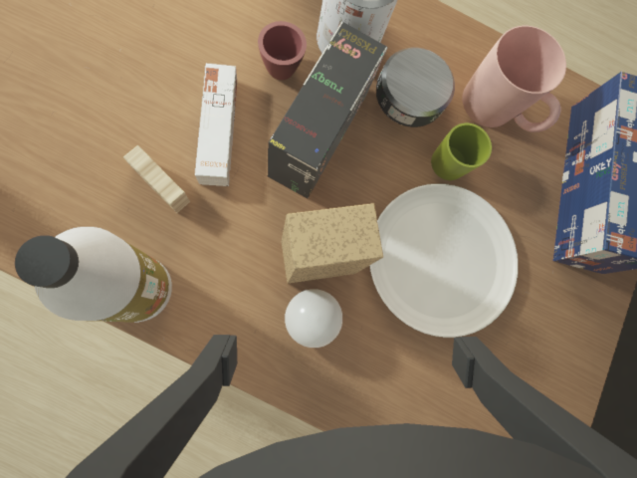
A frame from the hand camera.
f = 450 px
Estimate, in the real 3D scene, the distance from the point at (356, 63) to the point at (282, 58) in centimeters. 12.7 cm
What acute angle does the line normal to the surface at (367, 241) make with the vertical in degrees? 0 deg
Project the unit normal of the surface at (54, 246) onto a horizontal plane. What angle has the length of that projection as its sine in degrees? 0 deg
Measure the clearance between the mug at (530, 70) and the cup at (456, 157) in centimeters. 3.6 cm
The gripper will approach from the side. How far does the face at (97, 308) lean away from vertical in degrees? 27 deg
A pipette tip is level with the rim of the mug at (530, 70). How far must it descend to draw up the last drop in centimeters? 8.3 cm
